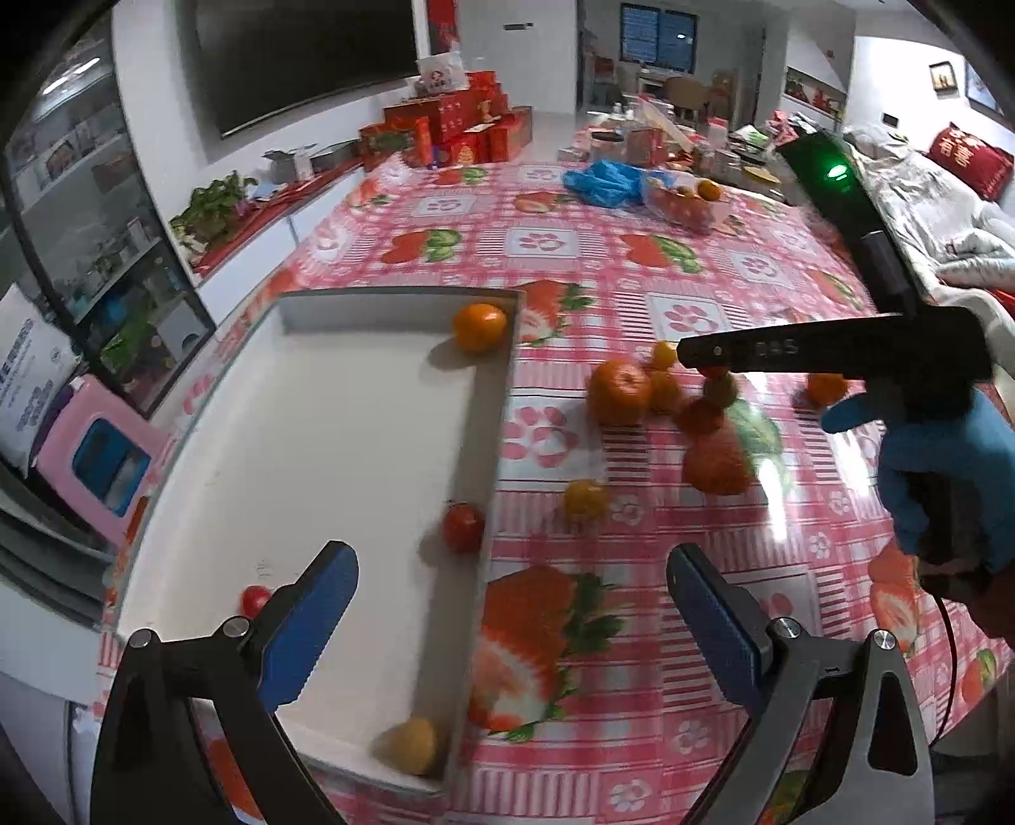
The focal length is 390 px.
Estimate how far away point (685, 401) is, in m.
0.245
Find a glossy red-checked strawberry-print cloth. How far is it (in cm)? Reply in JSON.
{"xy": [642, 728], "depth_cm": 13.6}
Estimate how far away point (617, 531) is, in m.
0.196
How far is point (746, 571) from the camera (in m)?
0.177
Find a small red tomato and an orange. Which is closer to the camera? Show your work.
Small red tomato: at (463, 525), depth ≈ 17.7 cm
Orange: at (481, 325), depth ≈ 25.0 cm
Depths: 17.7 < 25.0
Answer: small red tomato
